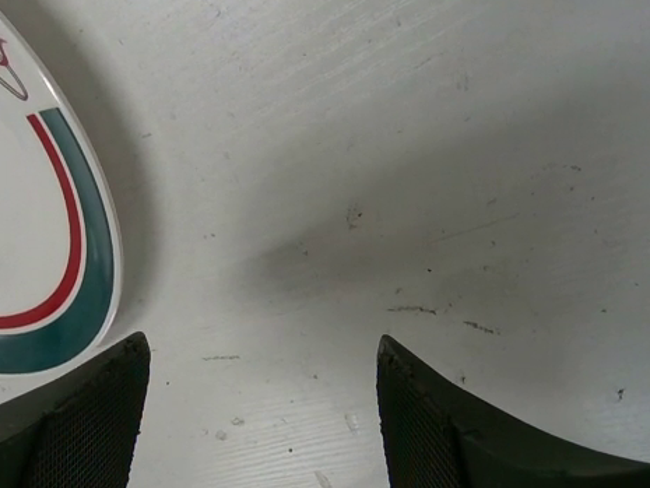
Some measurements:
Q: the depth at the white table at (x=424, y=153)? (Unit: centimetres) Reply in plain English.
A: The camera sees the white table at (x=424, y=153) at a depth of 15.2 cm.
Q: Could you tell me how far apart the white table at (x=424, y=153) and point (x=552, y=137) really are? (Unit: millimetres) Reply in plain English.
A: Taking depth into account, the white table at (x=424, y=153) and point (x=552, y=137) are 32 mm apart.
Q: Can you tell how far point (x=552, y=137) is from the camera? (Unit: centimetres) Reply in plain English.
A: Point (x=552, y=137) lies at roughly 14.4 cm from the camera.
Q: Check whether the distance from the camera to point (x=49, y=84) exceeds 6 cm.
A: yes
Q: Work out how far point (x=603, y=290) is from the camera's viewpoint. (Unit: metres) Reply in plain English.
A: The camera sees point (x=603, y=290) at a depth of 0.167 m.
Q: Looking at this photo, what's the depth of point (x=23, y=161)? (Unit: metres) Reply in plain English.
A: Point (x=23, y=161) appears at a camera distance of 0.174 m.
